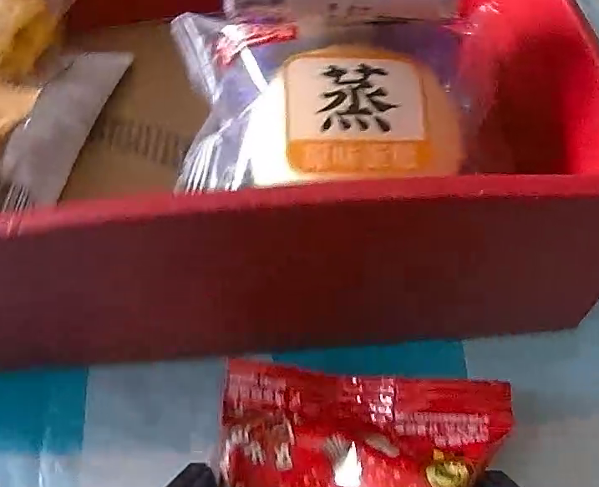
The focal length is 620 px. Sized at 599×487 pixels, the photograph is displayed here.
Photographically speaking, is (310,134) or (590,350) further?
(590,350)

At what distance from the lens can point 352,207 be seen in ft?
0.403

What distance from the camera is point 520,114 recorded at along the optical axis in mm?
196

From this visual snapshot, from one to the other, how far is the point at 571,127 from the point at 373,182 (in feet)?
0.250

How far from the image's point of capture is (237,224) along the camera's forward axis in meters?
0.126

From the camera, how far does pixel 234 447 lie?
0.131m

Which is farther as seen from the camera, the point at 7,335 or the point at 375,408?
the point at 7,335

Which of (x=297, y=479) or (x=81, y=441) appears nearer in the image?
(x=297, y=479)

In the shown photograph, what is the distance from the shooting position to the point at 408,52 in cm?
15.4

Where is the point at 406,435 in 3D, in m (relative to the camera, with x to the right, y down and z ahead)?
(0.023, 0.041, 0.129)

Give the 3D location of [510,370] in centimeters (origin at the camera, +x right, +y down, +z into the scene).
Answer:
(6.0, 3.5, 16.8)

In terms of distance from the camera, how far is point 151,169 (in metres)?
0.217

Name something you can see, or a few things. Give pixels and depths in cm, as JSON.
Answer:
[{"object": "red box", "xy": [188, 293], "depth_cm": 14.7}, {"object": "bun", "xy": [355, 118], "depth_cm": 14.8}]

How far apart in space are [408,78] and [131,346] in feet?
0.338

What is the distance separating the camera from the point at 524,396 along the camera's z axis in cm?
16.4

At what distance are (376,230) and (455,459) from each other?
51mm

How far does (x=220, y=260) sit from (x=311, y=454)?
0.153ft

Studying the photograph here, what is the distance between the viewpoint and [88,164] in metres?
0.220
